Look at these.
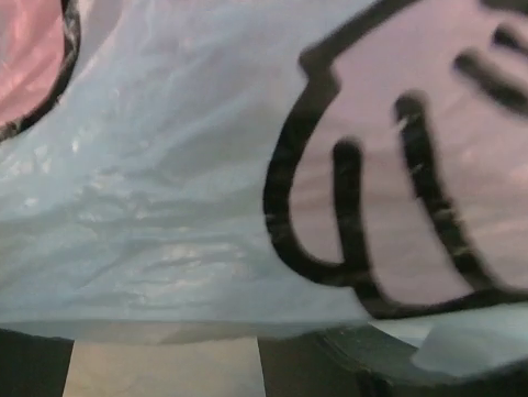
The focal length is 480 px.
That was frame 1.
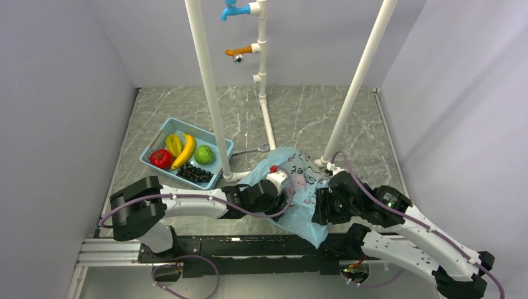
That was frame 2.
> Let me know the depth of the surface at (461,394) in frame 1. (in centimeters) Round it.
5 cm
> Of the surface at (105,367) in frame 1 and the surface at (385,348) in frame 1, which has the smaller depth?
the surface at (385,348) in frame 1
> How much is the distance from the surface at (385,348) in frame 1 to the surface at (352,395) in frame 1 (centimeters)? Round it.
2 cm
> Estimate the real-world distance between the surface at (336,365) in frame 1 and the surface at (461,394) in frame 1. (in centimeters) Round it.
3 cm
